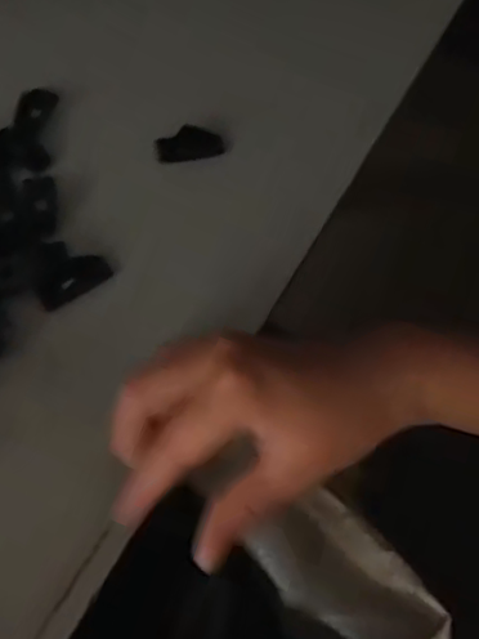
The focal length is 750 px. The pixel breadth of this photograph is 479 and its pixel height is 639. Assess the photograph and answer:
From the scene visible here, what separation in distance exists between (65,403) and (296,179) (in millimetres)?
202

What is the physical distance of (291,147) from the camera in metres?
0.480

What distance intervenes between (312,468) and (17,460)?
0.153m

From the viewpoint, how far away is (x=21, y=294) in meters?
0.384

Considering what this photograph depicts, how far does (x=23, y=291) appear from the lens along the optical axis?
0.386 metres

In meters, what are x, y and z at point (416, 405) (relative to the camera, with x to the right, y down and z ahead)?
(0.075, 0.034, 0.338)

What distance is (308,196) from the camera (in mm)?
463

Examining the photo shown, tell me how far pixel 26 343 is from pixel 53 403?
34 mm

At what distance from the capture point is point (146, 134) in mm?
457

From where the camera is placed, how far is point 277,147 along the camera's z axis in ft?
1.576

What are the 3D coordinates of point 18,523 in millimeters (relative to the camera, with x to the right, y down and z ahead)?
(-109, 98, 376)

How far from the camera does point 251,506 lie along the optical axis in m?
0.316

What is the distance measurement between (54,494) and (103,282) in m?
0.111

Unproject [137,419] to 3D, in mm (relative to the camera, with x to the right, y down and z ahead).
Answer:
(-44, 40, 322)

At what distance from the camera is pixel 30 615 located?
368 millimetres

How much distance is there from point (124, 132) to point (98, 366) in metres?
0.155

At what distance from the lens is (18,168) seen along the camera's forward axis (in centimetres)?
42.7

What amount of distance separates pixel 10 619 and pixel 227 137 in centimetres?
29.4
